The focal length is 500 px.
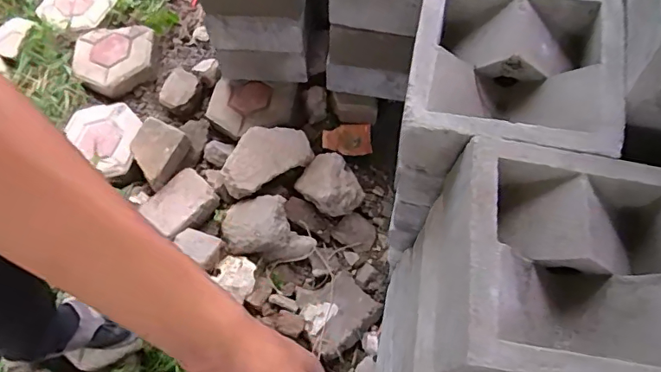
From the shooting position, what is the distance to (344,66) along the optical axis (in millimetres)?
1047

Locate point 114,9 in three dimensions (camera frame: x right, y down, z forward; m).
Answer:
(-0.559, -0.456, 1.290)

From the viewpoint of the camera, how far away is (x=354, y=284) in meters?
1.025

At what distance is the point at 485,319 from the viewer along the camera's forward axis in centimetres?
37.6

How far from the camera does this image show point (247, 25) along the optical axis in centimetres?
101.3

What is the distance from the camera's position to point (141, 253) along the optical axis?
0.297m

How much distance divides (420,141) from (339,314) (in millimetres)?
560

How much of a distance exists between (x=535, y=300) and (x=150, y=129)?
2.894 ft

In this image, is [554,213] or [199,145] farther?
[199,145]

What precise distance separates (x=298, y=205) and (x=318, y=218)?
53mm

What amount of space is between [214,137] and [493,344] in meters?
0.915

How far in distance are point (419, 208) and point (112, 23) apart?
1.014m

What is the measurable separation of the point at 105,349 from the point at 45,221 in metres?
0.753

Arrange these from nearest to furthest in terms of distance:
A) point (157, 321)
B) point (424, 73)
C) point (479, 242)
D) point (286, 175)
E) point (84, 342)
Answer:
point (157, 321)
point (479, 242)
point (424, 73)
point (84, 342)
point (286, 175)

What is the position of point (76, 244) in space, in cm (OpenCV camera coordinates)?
(-14.6, 3.3, 28.6)

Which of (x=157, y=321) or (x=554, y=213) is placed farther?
(x=554, y=213)

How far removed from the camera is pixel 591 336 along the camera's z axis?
0.429 meters

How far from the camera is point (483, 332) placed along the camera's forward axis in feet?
1.218

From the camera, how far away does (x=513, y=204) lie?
0.465m

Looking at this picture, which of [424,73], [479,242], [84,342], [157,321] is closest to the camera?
[157,321]

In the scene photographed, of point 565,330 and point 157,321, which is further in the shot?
point 565,330

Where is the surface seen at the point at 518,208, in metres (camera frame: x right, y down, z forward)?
(0.174, 0.020, 0.461)

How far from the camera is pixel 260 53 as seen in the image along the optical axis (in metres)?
1.075
